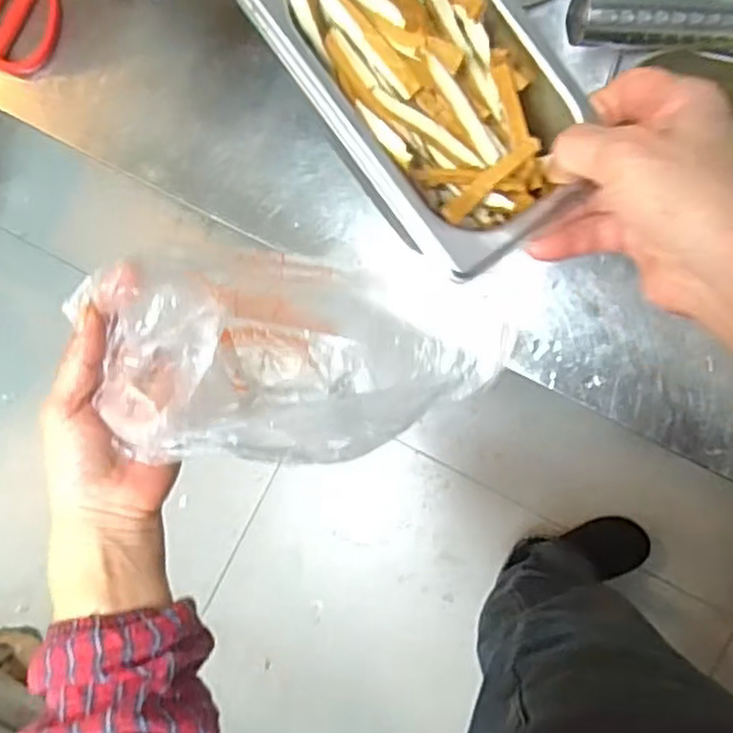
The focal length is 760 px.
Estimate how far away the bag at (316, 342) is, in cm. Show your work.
Endpoints: (70, 322), (503, 322)
True size ≈ 26.3 cm
Size in pixels = 503 − 70 = 433 px
Depth = focal length × true size / size in pixels = 760 × 26.3 / 433 = 46.2 cm
